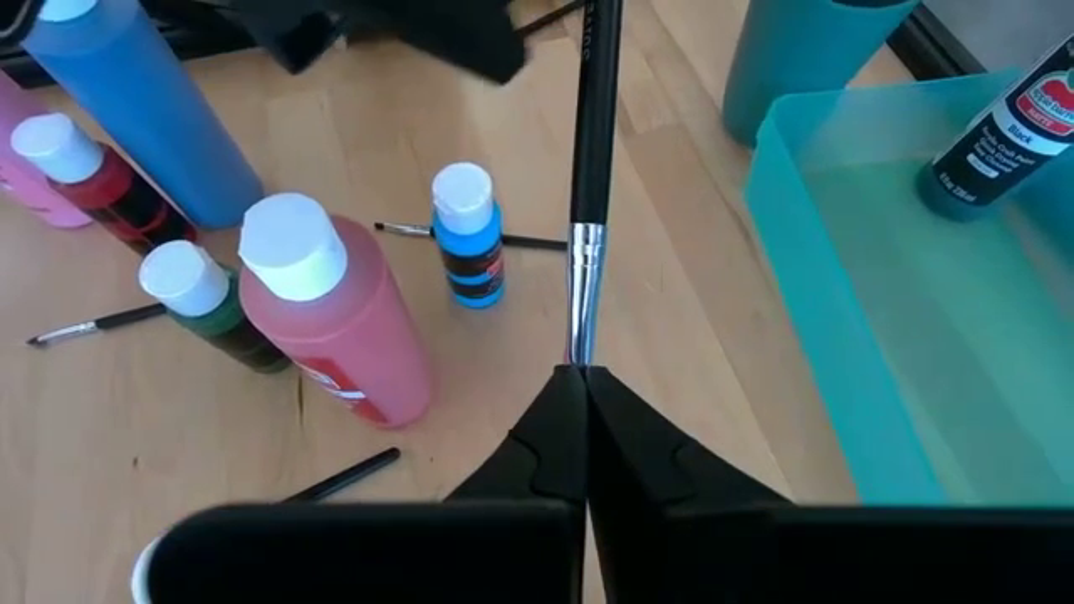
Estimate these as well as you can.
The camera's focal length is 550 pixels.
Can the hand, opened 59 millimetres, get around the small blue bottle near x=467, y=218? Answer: yes
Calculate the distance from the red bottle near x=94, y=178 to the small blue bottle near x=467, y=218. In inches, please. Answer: 7.6
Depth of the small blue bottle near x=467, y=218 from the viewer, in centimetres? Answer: 24.6
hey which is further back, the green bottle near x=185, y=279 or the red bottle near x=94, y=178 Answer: red bottle
